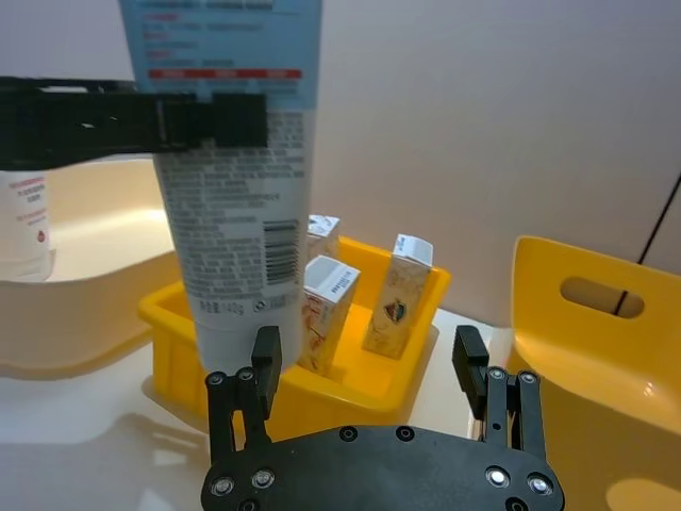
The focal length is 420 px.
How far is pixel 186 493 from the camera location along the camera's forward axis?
0.769 feet

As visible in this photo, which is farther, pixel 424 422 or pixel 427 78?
pixel 427 78

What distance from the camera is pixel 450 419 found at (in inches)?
13.17

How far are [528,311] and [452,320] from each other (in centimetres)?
8.3

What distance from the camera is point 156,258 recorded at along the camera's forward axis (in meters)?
0.32

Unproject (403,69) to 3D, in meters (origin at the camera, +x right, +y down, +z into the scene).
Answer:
(0.067, -0.201, 0.451)

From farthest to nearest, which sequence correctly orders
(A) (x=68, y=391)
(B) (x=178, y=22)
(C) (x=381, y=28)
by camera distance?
1. (C) (x=381, y=28)
2. (A) (x=68, y=391)
3. (B) (x=178, y=22)

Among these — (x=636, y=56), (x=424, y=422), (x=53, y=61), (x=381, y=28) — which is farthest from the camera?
(x=53, y=61)

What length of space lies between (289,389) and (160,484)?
95mm

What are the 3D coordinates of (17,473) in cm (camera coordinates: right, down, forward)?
(-17.8, 12.0, 22.8)

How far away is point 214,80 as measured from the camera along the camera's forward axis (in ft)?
0.47

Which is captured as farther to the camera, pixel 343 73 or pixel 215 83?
pixel 343 73

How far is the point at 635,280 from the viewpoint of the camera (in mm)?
419

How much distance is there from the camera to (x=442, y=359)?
410mm

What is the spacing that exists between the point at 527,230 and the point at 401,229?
0.14 meters

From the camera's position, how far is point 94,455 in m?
0.25

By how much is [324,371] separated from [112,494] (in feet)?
0.48

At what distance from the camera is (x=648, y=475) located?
0.603 ft

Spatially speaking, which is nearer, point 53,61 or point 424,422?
point 424,422

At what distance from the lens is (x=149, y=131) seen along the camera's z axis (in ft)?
0.42

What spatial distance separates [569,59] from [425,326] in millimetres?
296

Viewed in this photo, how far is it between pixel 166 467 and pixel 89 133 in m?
0.21

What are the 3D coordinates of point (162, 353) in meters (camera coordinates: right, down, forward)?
(-0.120, 0.065, 0.277)
